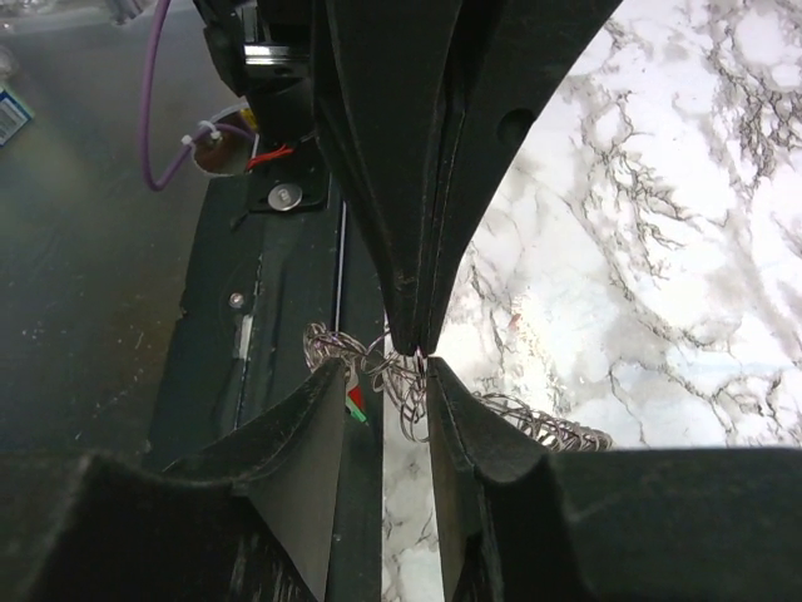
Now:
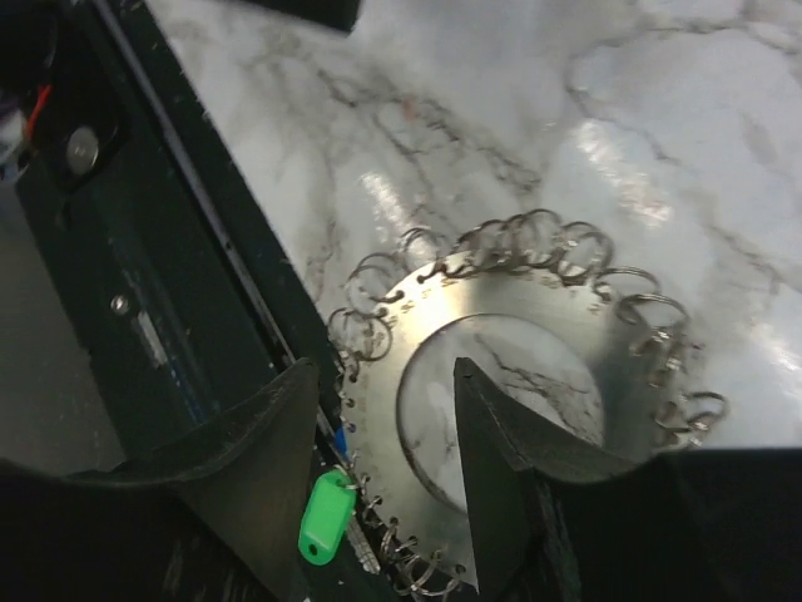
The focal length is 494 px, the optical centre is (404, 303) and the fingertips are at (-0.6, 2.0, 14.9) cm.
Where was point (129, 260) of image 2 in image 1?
[263, 278]
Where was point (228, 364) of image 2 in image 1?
[289, 389]
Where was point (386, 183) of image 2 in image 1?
[477, 352]
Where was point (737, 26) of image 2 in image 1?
[708, 400]
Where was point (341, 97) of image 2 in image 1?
[477, 287]
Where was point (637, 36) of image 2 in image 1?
[658, 371]
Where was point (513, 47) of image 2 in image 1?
[591, 331]
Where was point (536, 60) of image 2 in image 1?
[601, 347]
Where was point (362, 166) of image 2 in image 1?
[468, 332]
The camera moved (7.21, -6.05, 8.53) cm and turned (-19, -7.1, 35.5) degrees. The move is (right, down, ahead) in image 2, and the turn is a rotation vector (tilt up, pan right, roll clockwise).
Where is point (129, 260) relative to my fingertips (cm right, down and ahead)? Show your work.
In image 1: (263, 278)
Lens distortion: small
With the camera's turn undone = (263, 278) rotated by (19, 7.1, -35.5) degrees = (281, 191)
Disparity in x = 281 - 129 = 152 px
Pixels from centre = 281 - 404 = -123 px
Depth = (focal length * move right - pixels from centre * move ahead) / disparity = (494 * 7.21 - (-123) * 8.53) / 152 = (3561.74 - (-1049.19)) / 152 = 4610.93 / 152 = 30.3 cm
Right of the camera = (x - centre x) * depth / focal length = (129 - 404) * 30.3 / 494 = -16.9 cm
Down from the camera = (y - centre y) * depth / focal length = (260 - 303) * 30.3 / 494 = -2.6 cm
From the fingertips = (right, down, depth) - fingertips = (-16.9, -2.6, 30.3) - (-0.6, 2.0, 14.9) = (-16.3, -4.6, 15.4) cm
Between the fingers? no
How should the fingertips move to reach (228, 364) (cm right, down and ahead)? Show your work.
In image 1: (289, 389)
Lens distortion: small
With the camera's turn undone = (289, 389) rotated by (19, 7.1, -35.5) degrees = (370, 265)
Disparity in x = 370 - 228 = 142 px
Pixels from centre = 370 - 404 = -34 px
Depth = (focal length * move right - pixels from centre * move ahead) / disparity = (494 * 7.21 - (-34) * 8.53) / 142 = (3561.74 - (-290.02)) / 142 = 3851.76 / 142 = 27.1 cm
Right of the camera = (x - centre x) * depth / focal length = (228 - 404) * 27.1 / 494 = -9.7 cm
Down from the camera = (y - centre y) * depth / focal length = (364 - 303) * 27.1 / 494 = 3.3 cm
From the fingertips = (right, down, depth) - fingertips = (-9.7, 3.3, 27.1) - (-0.6, 2.0, 14.9) = (-9.1, 1.3, 12.2) cm
Between the fingers? no
